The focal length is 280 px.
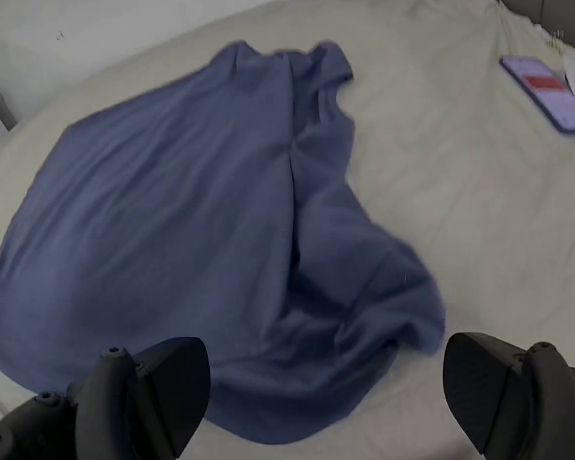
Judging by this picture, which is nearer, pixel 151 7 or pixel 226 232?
pixel 226 232

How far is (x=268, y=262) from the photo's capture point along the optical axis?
20.0 centimetres

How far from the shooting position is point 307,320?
0.172m

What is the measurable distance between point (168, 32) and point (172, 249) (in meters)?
1.124

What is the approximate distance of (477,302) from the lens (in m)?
0.149

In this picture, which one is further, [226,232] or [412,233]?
[226,232]

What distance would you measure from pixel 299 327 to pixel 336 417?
0.060 meters

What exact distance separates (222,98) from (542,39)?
1.759 feet

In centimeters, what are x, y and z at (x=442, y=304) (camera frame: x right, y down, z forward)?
(9.5, 4.8, 15.4)

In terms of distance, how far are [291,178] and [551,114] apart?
29.7 cm

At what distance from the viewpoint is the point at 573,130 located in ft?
0.593

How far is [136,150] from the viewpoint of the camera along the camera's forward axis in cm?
34.0

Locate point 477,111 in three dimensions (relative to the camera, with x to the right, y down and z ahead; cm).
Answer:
(19.7, -12.4, 23.3)

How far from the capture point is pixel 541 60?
244 millimetres

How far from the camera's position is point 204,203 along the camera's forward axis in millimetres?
253

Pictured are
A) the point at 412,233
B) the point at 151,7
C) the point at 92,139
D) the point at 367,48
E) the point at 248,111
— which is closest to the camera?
the point at 412,233

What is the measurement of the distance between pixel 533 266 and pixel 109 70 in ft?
4.186

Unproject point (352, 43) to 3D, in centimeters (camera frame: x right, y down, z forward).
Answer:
(9.6, -29.8, 37.7)

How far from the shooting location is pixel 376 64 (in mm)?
321

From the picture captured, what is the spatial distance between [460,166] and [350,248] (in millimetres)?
127

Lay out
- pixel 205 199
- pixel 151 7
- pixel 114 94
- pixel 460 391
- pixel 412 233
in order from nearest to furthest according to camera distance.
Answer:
pixel 460 391
pixel 412 233
pixel 205 199
pixel 114 94
pixel 151 7

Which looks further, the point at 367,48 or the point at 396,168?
the point at 367,48

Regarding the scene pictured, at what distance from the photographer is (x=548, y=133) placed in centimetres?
19.2
